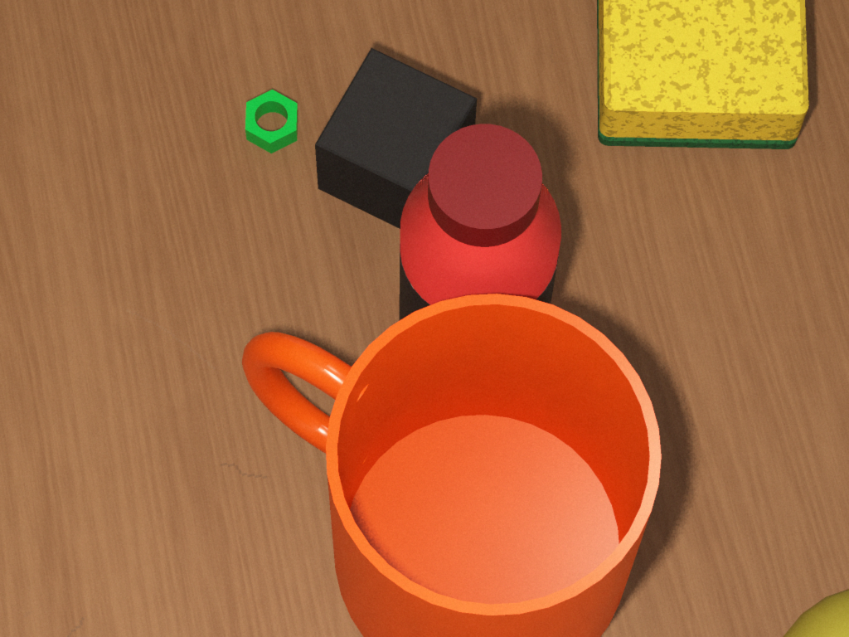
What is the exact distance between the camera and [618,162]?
2.723 ft

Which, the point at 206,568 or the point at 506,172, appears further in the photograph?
the point at 206,568

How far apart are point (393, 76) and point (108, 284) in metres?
0.110

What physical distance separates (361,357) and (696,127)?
0.556ft

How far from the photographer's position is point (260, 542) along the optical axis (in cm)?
78.7

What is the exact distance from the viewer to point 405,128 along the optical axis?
79.3cm

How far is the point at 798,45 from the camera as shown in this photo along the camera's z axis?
2.661 ft

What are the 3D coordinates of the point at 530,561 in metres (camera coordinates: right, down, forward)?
(0.031, 0.072, 0.782)

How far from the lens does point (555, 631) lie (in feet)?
2.332

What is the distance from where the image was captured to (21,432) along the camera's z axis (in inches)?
31.41

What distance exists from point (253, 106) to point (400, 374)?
0.430 feet

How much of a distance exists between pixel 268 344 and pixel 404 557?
9.6cm

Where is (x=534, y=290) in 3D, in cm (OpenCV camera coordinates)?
(3.0, -0.8, 72.5)

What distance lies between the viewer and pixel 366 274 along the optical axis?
32.14 inches

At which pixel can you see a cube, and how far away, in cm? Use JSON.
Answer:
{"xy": [387, 134], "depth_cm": 79.3}

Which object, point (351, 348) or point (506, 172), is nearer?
point (506, 172)

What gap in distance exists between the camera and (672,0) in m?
0.816
